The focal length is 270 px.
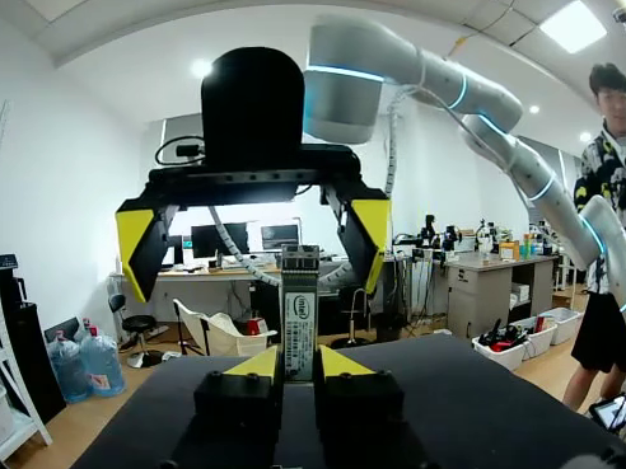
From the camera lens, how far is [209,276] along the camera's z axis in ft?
7.086

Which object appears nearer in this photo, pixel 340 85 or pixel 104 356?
pixel 340 85

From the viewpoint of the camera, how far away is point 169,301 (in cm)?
271.4

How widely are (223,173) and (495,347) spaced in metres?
1.956

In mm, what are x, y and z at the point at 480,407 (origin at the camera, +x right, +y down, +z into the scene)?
(257, 253, 280)

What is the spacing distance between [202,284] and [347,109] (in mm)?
2837

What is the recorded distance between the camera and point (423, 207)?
9.571 feet

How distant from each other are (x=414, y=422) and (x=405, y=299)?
2.490 meters

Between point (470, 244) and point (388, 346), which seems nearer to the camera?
point (388, 346)

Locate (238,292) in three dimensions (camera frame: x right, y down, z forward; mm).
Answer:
(-802, 631, 2770)

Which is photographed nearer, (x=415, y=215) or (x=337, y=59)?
(x=337, y=59)

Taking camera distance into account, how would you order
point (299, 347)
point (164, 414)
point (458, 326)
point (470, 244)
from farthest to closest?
point (470, 244) > point (458, 326) > point (164, 414) > point (299, 347)

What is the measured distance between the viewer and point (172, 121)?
9.303ft

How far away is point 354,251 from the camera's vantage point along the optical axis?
0.390 feet

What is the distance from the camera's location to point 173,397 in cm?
35.4

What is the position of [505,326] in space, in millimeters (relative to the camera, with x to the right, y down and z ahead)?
(1515, 683, 1598)

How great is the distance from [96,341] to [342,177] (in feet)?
6.338

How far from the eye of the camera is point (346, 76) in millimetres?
267

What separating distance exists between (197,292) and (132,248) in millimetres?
2981

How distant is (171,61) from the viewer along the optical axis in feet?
5.681

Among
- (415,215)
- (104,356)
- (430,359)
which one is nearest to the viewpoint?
(430,359)

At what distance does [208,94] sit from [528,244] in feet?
8.143

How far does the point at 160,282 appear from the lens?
2.704 metres
